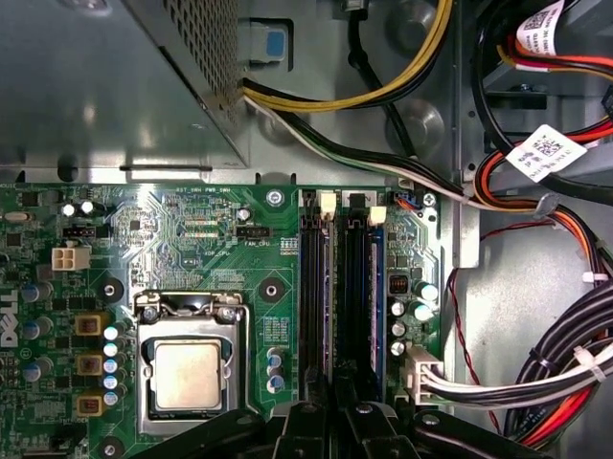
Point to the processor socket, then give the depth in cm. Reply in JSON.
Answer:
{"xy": [187, 374], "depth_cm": 17.1}

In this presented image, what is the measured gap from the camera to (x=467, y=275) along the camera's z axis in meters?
0.195

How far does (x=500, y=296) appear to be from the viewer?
19.7cm

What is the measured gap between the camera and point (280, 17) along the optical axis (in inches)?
7.40

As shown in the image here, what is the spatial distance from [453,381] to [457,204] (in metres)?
0.088

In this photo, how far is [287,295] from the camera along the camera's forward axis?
0.586 ft

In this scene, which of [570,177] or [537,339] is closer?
[570,177]

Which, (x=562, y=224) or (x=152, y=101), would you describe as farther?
(x=562, y=224)

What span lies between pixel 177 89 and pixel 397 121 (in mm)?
131

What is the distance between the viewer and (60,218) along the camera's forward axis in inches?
6.86

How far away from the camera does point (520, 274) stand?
198 millimetres

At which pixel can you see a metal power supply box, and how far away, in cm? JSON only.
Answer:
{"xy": [106, 86], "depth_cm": 7.9}

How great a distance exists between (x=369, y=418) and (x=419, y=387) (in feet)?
0.213

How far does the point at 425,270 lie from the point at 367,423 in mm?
96

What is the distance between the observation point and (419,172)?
0.569ft

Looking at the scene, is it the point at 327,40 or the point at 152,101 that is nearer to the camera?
the point at 152,101

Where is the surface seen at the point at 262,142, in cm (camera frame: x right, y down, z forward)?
(-2.1, -4.5, 18.8)

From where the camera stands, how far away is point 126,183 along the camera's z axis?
0.177m

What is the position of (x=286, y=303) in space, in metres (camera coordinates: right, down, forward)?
(-0.009, 0.032, 0.178)
